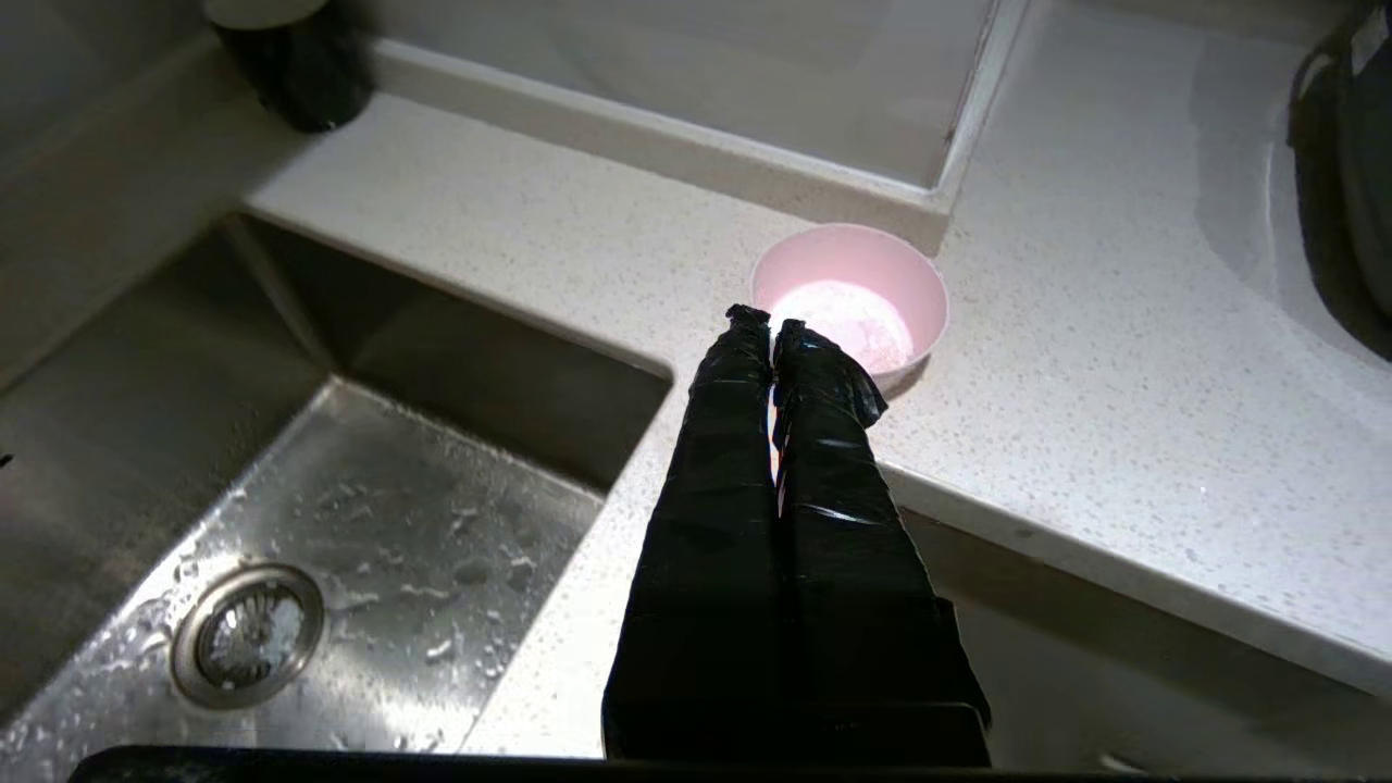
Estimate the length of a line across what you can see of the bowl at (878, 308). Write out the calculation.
Physical size ≈ 12.2 cm
Edge pixels: (772, 246), (937, 342)
Size in pixels = √((937 - 772)² + (342 - 246)²) = 191 px
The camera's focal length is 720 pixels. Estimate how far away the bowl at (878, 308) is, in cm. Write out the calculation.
Depth = focal length × physical size / size in pixels = 720 × 12.2 / 191 = 46.0 cm
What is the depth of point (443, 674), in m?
0.553
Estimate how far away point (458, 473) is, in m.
0.644
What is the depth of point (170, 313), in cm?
53.6
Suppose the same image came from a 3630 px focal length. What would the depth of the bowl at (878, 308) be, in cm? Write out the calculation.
Depth = focal length × physical size / size in pixels = 3630 × 12.2 / 191 = 231.9 cm
